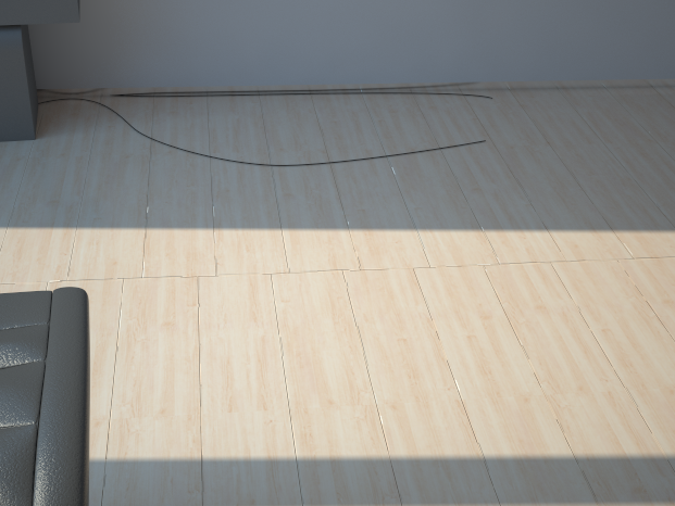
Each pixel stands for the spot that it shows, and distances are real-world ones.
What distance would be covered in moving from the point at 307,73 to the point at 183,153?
2.90 ft

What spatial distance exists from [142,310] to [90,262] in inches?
14.1

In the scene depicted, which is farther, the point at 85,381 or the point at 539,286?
the point at 539,286

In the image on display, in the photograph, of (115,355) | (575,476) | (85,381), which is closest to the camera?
(85,381)

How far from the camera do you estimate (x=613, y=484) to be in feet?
8.28

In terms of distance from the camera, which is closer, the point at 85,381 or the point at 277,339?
the point at 85,381

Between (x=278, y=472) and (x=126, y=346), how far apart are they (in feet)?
2.34

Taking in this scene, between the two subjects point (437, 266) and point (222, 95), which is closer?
point (437, 266)

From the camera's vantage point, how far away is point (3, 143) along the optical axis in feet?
13.5

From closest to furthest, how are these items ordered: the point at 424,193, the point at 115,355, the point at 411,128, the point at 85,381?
the point at 85,381, the point at 115,355, the point at 424,193, the point at 411,128

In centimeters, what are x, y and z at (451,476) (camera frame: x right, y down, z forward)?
(30, 59, 253)

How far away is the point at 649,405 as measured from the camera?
2.80 m

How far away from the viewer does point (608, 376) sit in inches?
115

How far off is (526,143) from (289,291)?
5.21 feet

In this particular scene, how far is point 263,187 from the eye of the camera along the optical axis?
12.7 ft

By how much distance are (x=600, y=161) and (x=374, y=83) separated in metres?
1.18

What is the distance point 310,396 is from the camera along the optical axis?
277 centimetres

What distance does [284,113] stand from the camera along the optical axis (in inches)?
177

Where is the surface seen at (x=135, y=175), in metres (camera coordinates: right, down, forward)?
(-0.82, -0.32, 3.90)

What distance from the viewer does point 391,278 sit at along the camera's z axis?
10.9ft

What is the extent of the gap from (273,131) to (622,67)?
6.05ft

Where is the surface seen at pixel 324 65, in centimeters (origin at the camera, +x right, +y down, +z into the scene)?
(-6, -90, 465)

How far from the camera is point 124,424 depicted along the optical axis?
264cm
